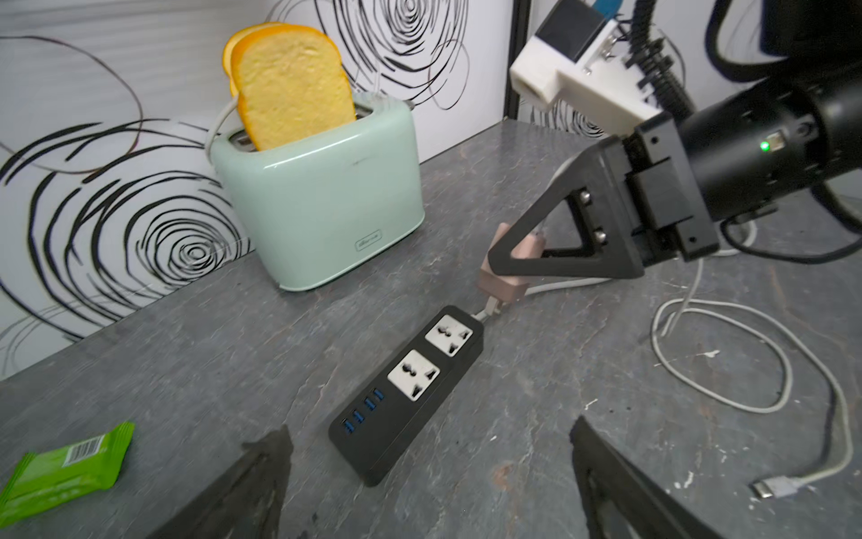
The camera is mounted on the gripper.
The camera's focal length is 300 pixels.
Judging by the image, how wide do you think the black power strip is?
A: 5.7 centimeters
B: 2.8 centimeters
A
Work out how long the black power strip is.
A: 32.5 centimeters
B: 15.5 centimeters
B
